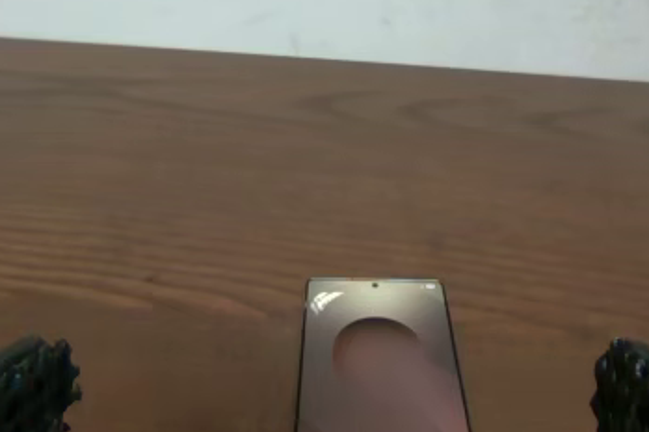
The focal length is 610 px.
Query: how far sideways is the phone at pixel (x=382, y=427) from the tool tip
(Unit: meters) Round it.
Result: For the phone at pixel (x=382, y=427): 0.02m to the right.
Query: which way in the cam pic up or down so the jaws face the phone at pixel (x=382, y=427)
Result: Shift down, then it points at the phone at pixel (x=382, y=427).
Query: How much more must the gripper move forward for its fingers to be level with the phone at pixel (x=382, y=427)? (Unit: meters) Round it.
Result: About 0.12m.
